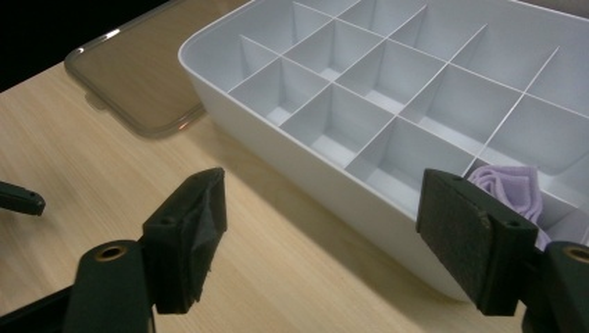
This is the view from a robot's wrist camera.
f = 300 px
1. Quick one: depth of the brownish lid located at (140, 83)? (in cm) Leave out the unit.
36.1
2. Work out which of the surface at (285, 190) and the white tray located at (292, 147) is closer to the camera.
white tray located at (292, 147)
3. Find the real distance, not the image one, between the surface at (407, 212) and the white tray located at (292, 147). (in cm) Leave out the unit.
8.3
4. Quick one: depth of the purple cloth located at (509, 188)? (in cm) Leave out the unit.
18.3
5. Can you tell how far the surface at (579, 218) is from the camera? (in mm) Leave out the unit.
164
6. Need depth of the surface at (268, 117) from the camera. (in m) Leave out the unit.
0.310
